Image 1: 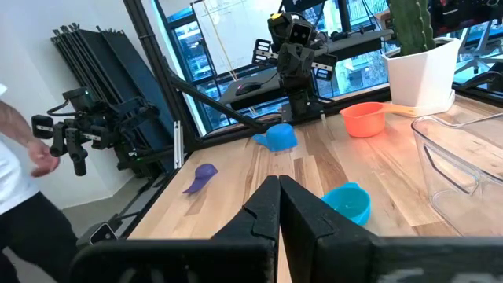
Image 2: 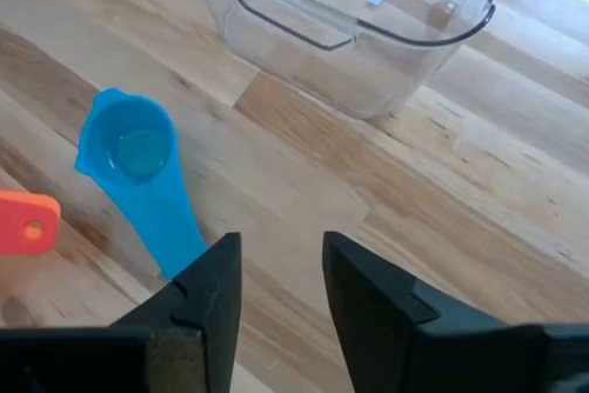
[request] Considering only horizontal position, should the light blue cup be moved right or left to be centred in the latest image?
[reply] right
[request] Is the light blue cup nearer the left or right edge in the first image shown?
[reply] right
